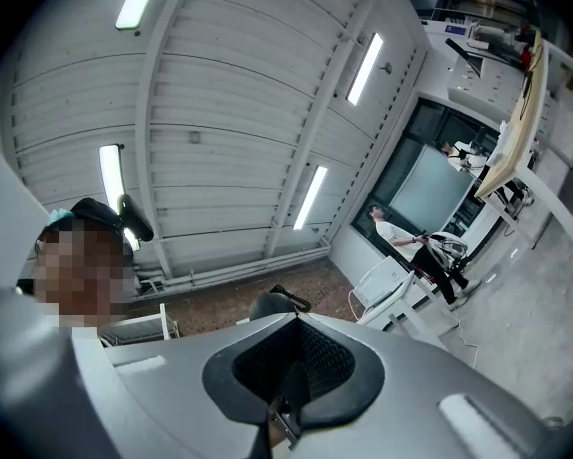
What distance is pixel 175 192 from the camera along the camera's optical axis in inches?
67.10

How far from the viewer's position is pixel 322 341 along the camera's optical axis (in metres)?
0.07

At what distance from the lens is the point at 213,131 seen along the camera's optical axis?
151.3cm

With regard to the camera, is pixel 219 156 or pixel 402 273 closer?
pixel 402 273

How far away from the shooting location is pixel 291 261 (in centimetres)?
339.7

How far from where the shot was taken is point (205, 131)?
57.89 inches

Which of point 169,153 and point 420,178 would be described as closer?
point 169,153

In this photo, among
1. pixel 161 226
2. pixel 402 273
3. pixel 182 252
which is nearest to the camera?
pixel 402 273

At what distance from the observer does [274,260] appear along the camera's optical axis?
3144 mm

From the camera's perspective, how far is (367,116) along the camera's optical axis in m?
2.21

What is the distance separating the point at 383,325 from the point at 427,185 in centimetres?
310.9

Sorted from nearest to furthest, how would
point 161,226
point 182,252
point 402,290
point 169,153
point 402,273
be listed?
point 402,290 → point 402,273 → point 169,153 → point 161,226 → point 182,252

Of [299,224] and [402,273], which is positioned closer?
[402,273]

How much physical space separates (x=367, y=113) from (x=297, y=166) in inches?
68.65

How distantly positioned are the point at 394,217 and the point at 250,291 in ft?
11.33

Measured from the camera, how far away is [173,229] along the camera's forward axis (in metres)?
1.97

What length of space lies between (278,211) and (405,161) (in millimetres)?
2961

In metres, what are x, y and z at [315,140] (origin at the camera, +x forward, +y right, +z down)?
(2.160, 0.435, -1.399)

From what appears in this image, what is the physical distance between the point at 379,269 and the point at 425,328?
1.864 feet

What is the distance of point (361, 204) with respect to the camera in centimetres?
352.2

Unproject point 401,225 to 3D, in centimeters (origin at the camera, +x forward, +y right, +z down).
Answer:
(278.8, 250.4, -11.2)

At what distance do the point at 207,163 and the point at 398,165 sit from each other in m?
3.66

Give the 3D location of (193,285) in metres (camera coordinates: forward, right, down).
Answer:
(2.276, -1.592, 0.930)
